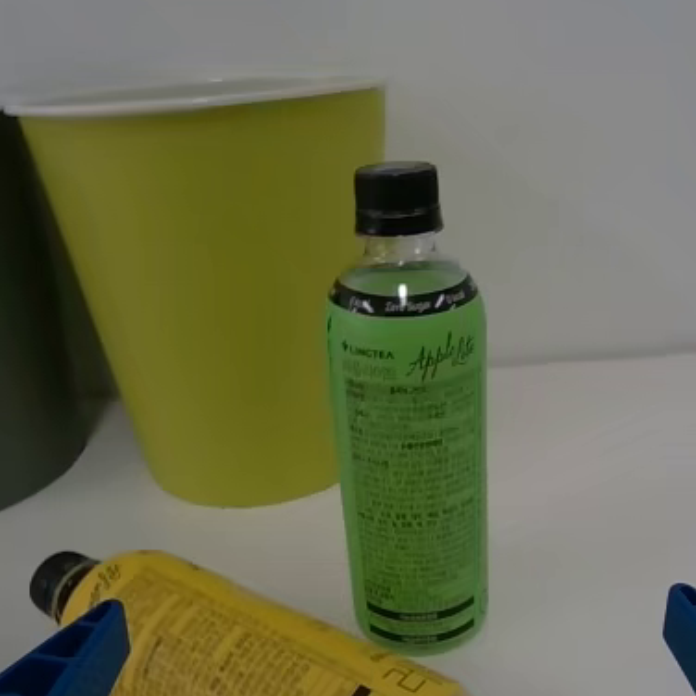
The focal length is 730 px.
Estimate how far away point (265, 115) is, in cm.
32.5
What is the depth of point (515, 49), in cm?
47.8
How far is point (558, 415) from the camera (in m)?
0.52
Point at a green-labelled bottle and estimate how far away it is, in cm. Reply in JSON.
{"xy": [408, 347], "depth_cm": 25.3}
